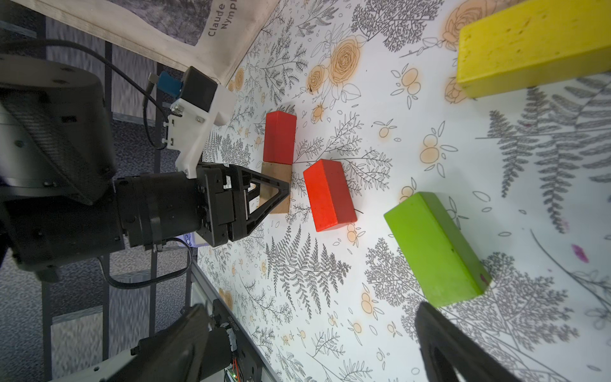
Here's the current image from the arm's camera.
- How far must you still advance to be level with the yellow block located at x=529, y=46?
1. 12 mm
2. 58 mm
3. 27 mm
4. 127 mm
- 2. 58 mm
- How far ahead of the fingertips is the green block located at x=433, y=247, measured along the gripper's pointing direction?
1. 40 mm
2. 20 mm
- 1. 40 mm
- How far do the fingertips need to slide left or right to match up with the green block located at x=433, y=247?
1. 74 mm to the left
2. 74 mm to the right
- 2. 74 mm to the right
- What move in the plane normal to the approach direction makes the tool tip face the yellow block located at x=529, y=46 head-on?
1. 104 mm to the left, then 100 mm down
2. 104 mm to the right, then 100 mm up
3. 104 mm to the left, then 100 mm up
4. 104 mm to the right, then 100 mm down
- 2. 104 mm to the right, then 100 mm up
